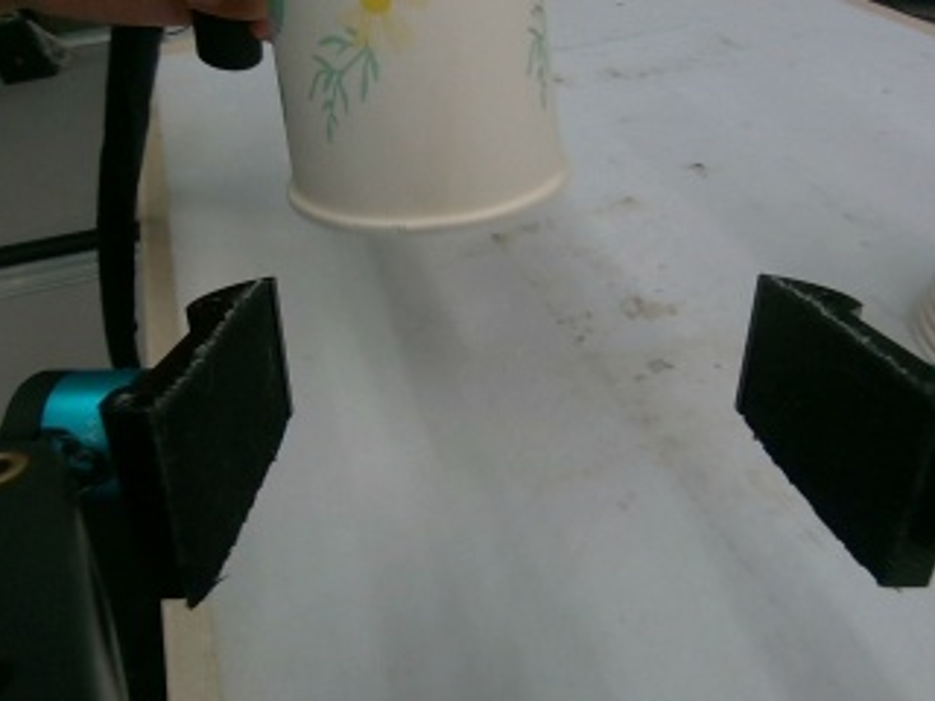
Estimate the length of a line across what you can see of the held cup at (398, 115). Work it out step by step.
Real size ≈ 6.0 cm
Endpoints: (284, 115), (556, 115)
Size in pixels = 556 - 284 = 272 px
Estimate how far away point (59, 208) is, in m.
1.415
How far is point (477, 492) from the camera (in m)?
0.196
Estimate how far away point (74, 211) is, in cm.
140.6
